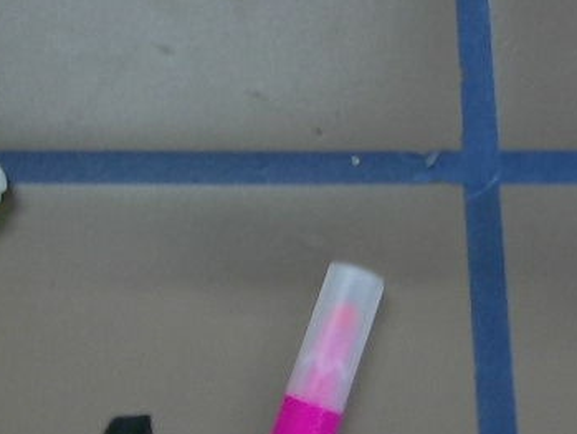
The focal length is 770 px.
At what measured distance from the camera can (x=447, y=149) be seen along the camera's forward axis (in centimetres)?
21.5

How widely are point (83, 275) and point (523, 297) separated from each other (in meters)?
0.119

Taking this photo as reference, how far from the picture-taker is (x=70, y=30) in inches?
9.13

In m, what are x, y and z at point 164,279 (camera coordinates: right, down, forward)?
(-0.034, 0.017, 0.213)

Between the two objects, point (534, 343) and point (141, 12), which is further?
point (141, 12)

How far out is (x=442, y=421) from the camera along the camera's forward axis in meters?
0.200

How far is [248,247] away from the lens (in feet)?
0.700

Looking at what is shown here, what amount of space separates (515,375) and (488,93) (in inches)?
3.08

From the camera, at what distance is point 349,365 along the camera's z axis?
0.195m

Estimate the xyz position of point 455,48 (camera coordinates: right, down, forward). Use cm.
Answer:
(4.9, -4.9, 22.2)

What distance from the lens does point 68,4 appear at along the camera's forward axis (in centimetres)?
23.4

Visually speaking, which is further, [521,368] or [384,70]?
[384,70]

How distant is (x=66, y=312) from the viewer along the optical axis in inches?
8.40

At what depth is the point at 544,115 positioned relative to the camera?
215mm

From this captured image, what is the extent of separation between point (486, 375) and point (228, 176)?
0.288 ft

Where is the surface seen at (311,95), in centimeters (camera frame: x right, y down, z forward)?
(0.7, -3.5, 22.2)

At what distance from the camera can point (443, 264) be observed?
0.208 m

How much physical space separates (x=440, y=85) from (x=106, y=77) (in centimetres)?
9.8

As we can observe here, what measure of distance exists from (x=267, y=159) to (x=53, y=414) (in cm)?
8.7

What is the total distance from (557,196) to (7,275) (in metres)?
0.153
